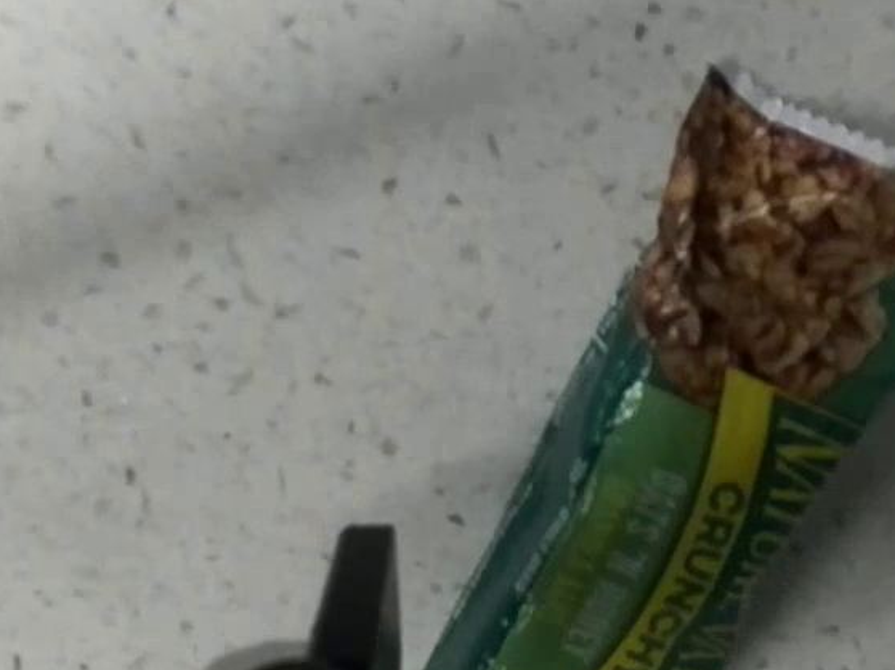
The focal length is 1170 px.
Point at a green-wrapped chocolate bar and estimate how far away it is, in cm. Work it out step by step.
Position in the image: (797, 289)
Edges: (564, 391), (805, 507)
Size in pixels = sqrt((805 - 564)**2 + (507 - 391)**2) = 267 px
True size ~ 3.9 cm
Depth = focal length * true size / size in pixels = 1170 * 3.9 / 267 = 17.1 cm
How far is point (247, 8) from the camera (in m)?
0.17
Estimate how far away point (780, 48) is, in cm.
17.1
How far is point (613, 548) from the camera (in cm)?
16.9
